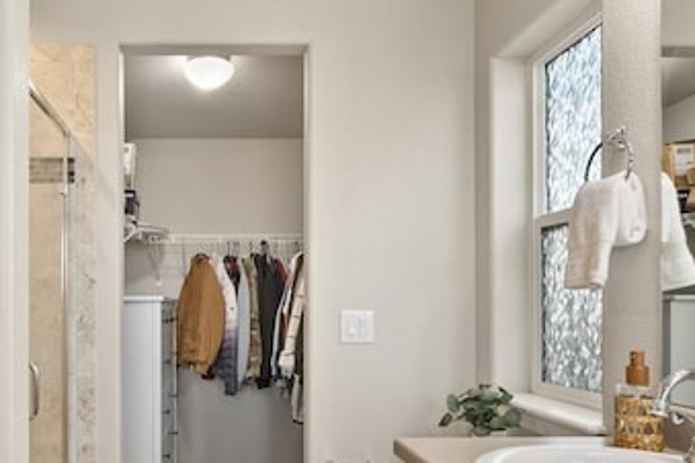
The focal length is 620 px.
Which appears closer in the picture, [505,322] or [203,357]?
[505,322]

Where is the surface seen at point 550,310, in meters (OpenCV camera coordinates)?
(0.67, 0.28, 2.29)

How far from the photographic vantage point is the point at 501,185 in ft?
7.91

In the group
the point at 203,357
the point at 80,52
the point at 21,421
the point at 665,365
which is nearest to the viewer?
the point at 21,421

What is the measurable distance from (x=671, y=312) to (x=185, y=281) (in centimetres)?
284

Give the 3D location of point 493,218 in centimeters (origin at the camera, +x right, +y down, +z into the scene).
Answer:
(50, -4, 240)

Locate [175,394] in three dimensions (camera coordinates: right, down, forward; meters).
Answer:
(-1.06, 1.01, 3.65)

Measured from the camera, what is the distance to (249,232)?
417cm

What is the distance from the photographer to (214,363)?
148 inches

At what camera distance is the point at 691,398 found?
1.53 metres

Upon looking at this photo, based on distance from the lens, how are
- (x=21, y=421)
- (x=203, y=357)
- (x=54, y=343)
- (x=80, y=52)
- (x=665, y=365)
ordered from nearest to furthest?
(x=21, y=421) < (x=665, y=365) < (x=54, y=343) < (x=80, y=52) < (x=203, y=357)

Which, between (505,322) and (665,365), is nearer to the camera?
(665,365)

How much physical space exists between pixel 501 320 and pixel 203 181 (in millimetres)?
2442

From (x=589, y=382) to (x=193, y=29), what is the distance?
1.83 metres

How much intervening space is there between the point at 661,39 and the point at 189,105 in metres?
2.57

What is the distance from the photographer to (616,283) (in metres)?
1.74

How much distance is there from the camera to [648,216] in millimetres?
1649

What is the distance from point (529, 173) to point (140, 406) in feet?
6.22

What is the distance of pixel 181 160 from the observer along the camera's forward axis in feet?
13.6

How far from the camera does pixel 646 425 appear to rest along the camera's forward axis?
143 centimetres

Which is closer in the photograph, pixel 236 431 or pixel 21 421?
pixel 21 421

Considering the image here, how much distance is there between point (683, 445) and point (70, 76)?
2224 mm

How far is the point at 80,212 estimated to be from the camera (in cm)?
222
